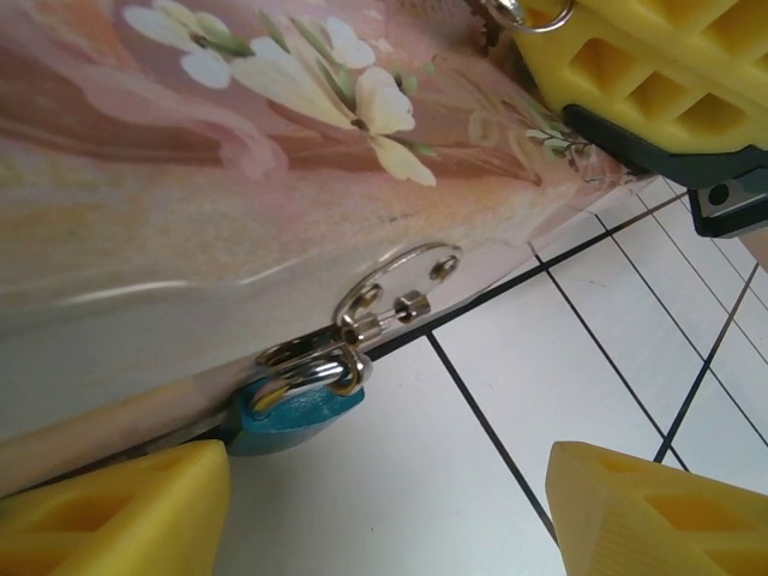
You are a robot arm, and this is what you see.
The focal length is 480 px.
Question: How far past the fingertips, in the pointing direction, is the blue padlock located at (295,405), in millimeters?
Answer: Around 5 millimeters.

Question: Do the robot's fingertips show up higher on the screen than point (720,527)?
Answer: Yes.

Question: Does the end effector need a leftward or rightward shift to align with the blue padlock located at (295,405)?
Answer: Left.

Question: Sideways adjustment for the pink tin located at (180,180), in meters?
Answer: Left: 0.020 meters.

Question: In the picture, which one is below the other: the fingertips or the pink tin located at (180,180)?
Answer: The fingertips.

